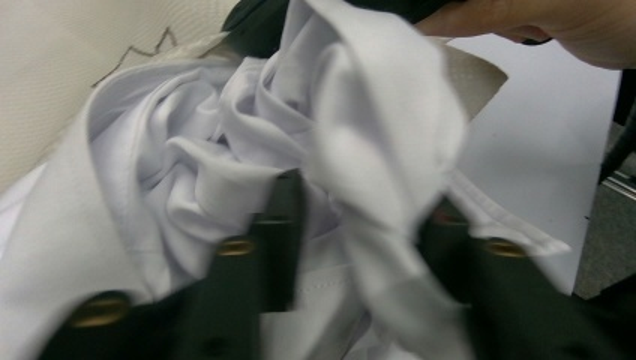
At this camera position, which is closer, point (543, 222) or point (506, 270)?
point (506, 270)

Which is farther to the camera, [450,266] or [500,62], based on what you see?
[500,62]

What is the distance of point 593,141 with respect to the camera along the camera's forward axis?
288 millimetres

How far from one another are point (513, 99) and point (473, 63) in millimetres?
156

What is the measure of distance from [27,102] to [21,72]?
1.24 inches

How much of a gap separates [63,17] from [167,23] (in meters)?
0.085

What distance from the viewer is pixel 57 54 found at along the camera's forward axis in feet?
0.847

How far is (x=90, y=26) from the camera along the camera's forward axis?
0.906 ft

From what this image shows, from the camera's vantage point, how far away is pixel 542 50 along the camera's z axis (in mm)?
341

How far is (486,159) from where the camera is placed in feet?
0.869

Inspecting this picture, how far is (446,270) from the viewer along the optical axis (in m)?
0.075

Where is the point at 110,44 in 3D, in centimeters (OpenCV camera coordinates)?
(-17.4, -11.4, 27.0)

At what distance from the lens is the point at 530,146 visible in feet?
0.904

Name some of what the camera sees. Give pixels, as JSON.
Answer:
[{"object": "white garment", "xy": [375, 150]}]

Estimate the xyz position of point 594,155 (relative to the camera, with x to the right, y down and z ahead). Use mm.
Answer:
(242, -22, 282)

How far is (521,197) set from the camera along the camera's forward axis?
9.91 inches

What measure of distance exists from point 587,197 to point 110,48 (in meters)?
0.409
